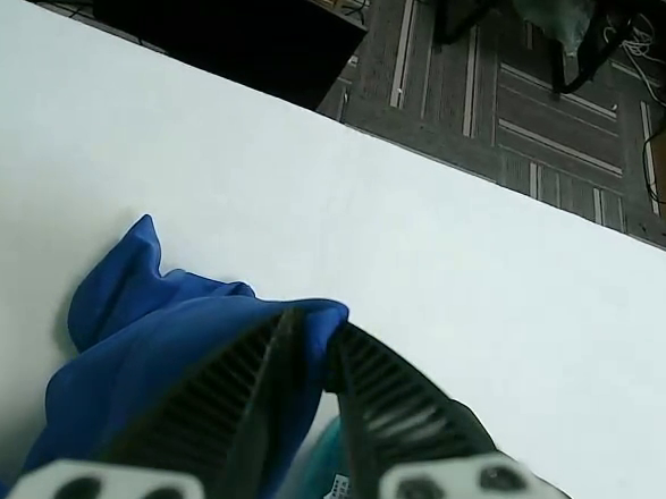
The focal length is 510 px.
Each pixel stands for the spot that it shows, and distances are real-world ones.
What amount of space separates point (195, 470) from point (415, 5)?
1.718 m

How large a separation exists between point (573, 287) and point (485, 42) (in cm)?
139.5

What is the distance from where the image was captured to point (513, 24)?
1704 millimetres

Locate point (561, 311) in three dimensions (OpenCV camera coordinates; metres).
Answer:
(0.192, 0.052, 0.430)

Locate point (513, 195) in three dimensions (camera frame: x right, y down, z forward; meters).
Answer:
(0.163, -0.049, 0.461)

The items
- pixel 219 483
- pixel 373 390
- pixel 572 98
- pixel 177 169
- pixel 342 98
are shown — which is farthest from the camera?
pixel 572 98

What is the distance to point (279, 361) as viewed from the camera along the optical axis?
117mm

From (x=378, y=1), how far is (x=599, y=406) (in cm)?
142.5

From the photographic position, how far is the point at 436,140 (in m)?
1.405

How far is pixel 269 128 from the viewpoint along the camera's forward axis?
1.341 feet

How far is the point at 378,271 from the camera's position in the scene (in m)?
0.392

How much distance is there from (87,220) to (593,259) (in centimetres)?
41.7

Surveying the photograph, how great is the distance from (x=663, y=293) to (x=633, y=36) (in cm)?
184.8

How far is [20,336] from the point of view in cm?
30.4

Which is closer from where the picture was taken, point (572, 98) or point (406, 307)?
point (406, 307)

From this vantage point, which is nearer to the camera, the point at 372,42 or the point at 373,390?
the point at 373,390

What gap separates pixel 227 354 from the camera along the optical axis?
0.365 ft

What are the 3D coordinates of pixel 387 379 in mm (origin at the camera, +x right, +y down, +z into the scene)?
(11, 27, 105)

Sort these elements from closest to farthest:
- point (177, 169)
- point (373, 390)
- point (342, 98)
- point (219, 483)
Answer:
point (219, 483) < point (373, 390) < point (177, 169) < point (342, 98)

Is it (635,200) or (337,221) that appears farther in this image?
(635,200)

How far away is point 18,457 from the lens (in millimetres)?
282

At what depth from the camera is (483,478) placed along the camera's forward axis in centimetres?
7.6

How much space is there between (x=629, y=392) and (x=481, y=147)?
1.119 metres
